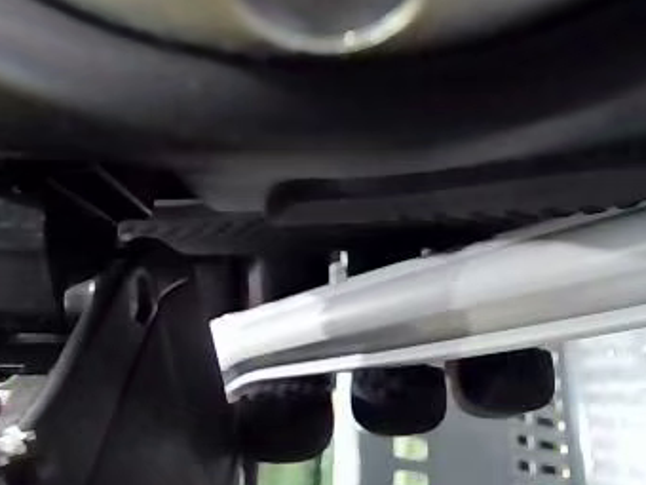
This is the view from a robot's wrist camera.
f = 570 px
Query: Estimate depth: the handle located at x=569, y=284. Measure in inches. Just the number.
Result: 3.0
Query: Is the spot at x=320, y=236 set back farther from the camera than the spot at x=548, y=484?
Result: No.
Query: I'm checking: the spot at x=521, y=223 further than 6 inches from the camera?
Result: No.
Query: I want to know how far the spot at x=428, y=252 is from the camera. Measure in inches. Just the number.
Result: 3.7
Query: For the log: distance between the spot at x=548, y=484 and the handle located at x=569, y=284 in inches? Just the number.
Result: 10.2
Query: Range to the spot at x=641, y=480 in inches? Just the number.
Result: 11.5
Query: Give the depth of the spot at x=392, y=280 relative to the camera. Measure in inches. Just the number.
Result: 3.6
